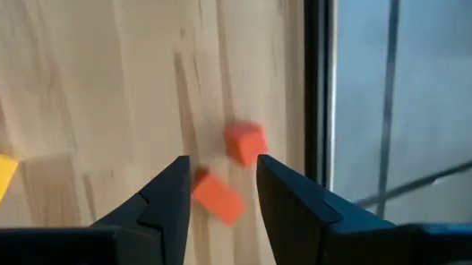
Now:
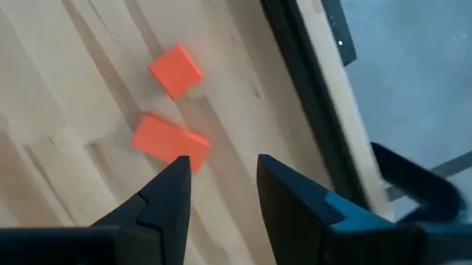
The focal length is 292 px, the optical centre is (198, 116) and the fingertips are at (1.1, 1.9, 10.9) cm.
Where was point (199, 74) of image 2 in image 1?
[260, 149]
